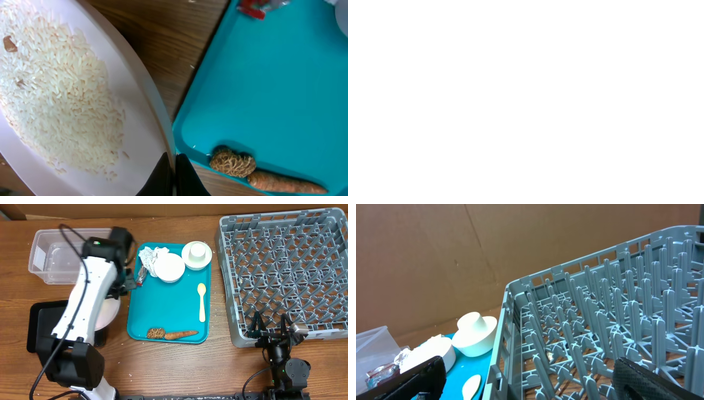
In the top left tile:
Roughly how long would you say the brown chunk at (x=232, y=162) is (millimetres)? Roughly 64 millimeters
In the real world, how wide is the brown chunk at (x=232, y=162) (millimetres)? Roughly 35 millimeters
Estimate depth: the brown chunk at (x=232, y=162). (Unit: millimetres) Roughly 255 millimeters
